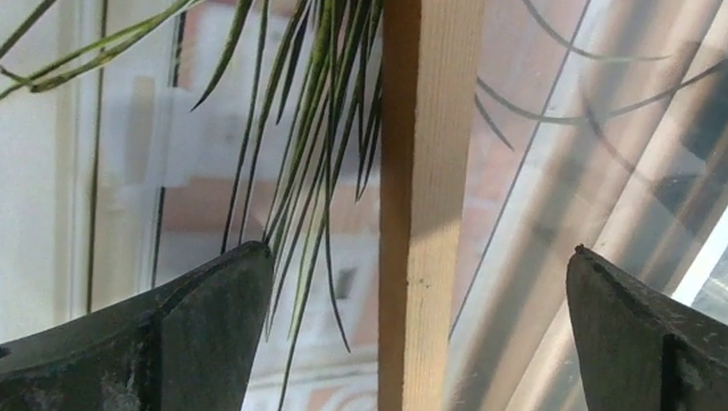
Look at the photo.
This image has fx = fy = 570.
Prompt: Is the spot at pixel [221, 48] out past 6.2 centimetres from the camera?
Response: yes

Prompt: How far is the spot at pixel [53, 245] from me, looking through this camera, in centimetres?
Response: 13.8 centimetres

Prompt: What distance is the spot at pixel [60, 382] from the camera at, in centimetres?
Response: 7.4 centimetres

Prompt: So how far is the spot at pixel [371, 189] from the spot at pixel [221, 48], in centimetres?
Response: 5.4 centimetres

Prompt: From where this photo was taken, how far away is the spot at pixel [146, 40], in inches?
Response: 4.7 inches

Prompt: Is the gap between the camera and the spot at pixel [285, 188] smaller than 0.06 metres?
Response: no

